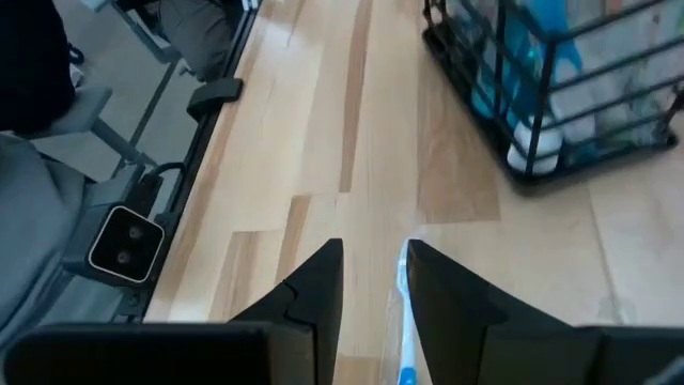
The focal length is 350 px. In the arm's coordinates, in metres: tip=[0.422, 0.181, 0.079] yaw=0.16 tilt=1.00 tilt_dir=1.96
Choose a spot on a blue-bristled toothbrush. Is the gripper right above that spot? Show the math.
Blue-bristled toothbrush: pixel (407, 369)
Going straight down, the gripper lands at: (421, 320)
Gap right in the image: about -0.009 m
Gap up in the image: about -0.022 m
Image right, in the arm's axes = (cos(yaw), sin(yaw)) = (cos(0.16), sin(0.16)) = (0.987, 0.159)
Image up, in the arm's axes = (-sin(yaw), cos(yaw)) = (-0.159, 0.987)
Move = gap right * image right + gap up * image up = -0.009 * (0.987, 0.159) + (-0.022) * (-0.159, 0.987) = (-0.005, -0.023) m
New position = tip + move = (0.422, 0.181) + (-0.005, -0.023) = (0.417, 0.158) m
Distance to move = sqrt((-0.005)^2 + (-0.023)^2) = 0.024 m
Lined up (within 0.02 m)? 0.024 >= 0.02, so no
